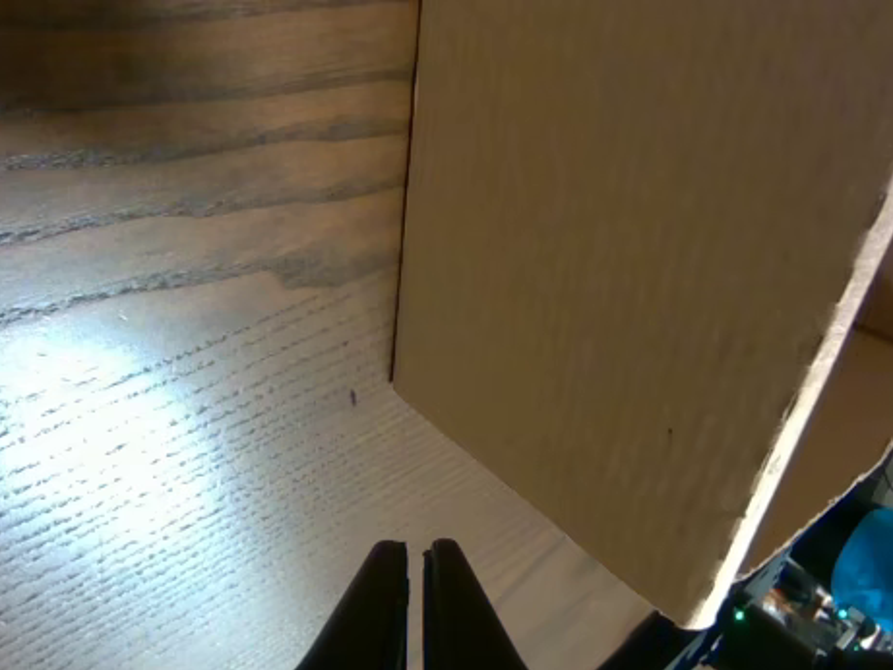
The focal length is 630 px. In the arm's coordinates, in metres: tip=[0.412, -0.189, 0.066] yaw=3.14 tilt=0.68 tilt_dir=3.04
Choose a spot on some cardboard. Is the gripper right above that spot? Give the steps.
Cardboard: pixel (673, 148)
Spot straight below the gripper: (208, 366)
Error right in the picture ≈ 0.056 m
Error up in the picture ≈ 0.055 m
Picture right, in the arm's axes = (cos(yaw), sin(yaw)) = (cos(3.14), sin(3.14)) = (-1.000, 0.002)
Picture up, in the arm's axes = (-sin(yaw), cos(yaw)) = (-0.002, -1.000)
Move = error right * picture right + error up * picture up = 0.056 * (-1.000, 0.002) + 0.055 * (-0.002, -1.000) = (-0.056, -0.055) m
New position = tip + move = (0.412, -0.189) + (-0.056, -0.055) = (0.356, -0.244) m
Length of the move = sqrt((-0.056)^2 + (-0.055)^2) = 0.078 m
Lined up (within 0.02 m)? 0.078 >= 0.02, so no
